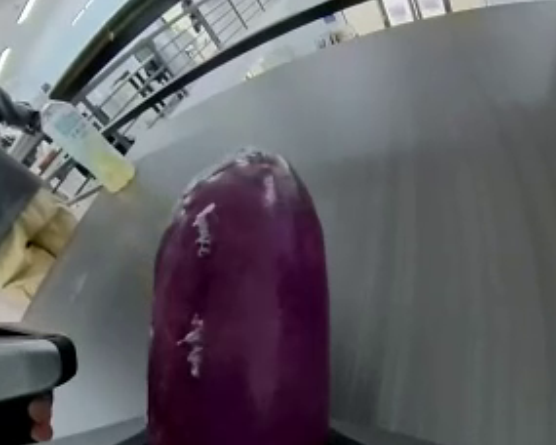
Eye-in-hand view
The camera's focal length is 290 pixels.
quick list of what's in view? A shiny purple eggplant-like object, a grey tabletop, a clear bottle with liquid in it, some beige fabric, a black and silver part at the left edge, and railings behind.
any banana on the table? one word No
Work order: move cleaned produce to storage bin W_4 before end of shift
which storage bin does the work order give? Bin W_4
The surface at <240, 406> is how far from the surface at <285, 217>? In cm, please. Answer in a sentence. The surface at <285, 217> and the surface at <240, 406> are 5.3 centimeters apart.
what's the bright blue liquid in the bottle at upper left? It's pale yellow, not blue
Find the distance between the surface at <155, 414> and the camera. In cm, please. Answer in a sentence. The distance between the camera and the surface at <155, 414> comes out to 6.5 centimeters.
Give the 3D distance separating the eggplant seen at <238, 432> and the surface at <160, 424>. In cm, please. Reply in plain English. Straight-line distance, the eggplant seen at <238, 432> to the surface at <160, 424>: 2.3 centimeters.
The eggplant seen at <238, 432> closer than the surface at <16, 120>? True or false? true
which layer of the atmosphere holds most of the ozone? The stratosphere
